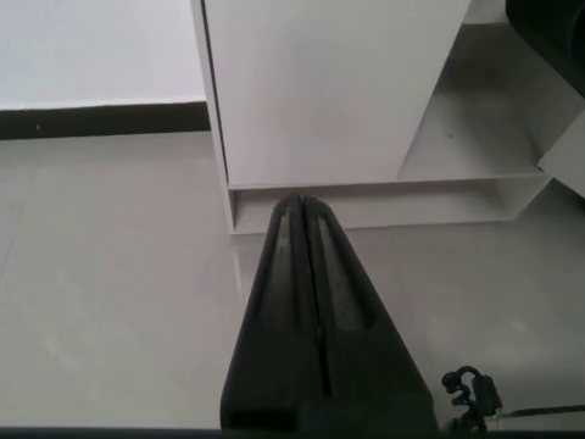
<question>How far is the spot at pixel x=302, y=112 from where the picture was taken? Report lengths in metres. Format: JSON</question>
<answer>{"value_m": 0.435}</answer>
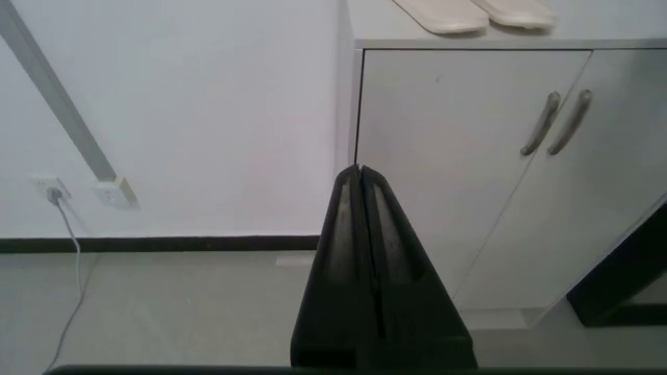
<question>How far is the spot at pixel x=218, y=180 from where the picture was taken? Report lengths in metres. Format: JSON</question>
<answer>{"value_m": 0.773}</answer>
